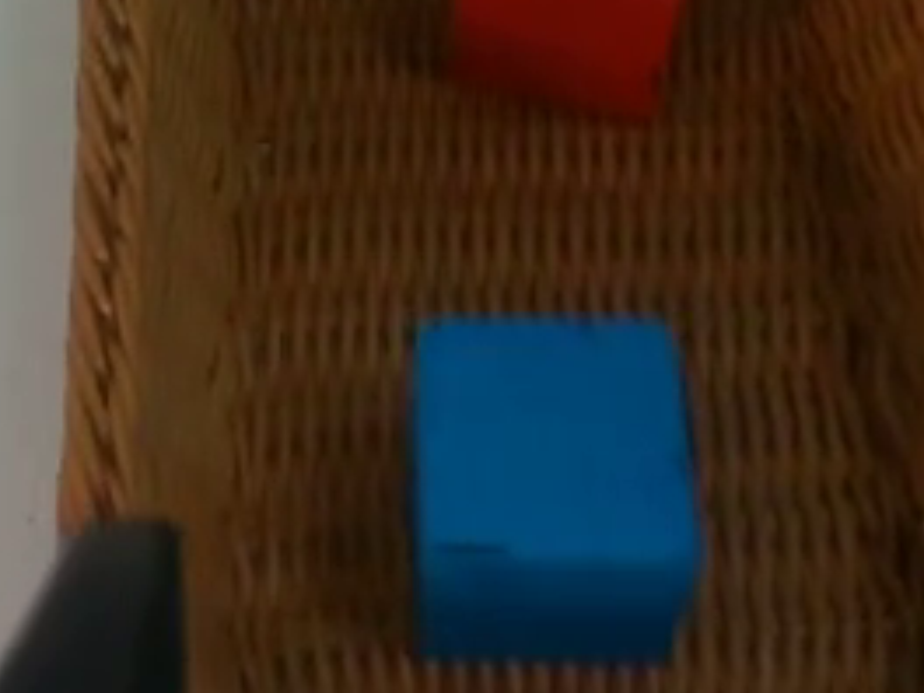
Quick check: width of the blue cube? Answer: 2.0 inches.
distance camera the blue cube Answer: 15.1 inches.
